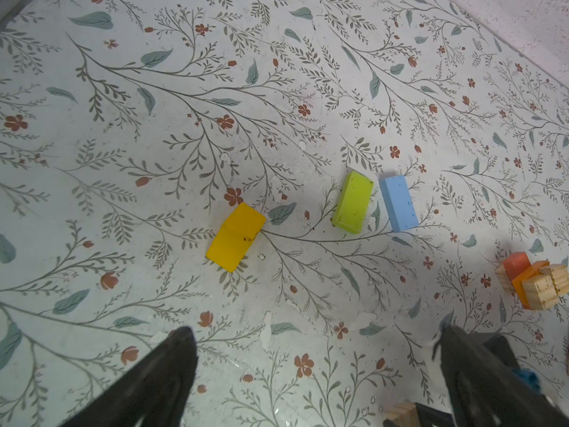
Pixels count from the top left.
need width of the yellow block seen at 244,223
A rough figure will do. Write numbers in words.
Three centimetres.

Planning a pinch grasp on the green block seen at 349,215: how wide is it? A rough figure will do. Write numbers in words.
Three centimetres.

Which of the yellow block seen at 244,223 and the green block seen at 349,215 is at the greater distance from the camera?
The green block.

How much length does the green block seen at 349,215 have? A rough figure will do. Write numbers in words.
Six centimetres.

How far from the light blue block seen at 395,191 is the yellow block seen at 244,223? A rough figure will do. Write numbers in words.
Eighteen centimetres.

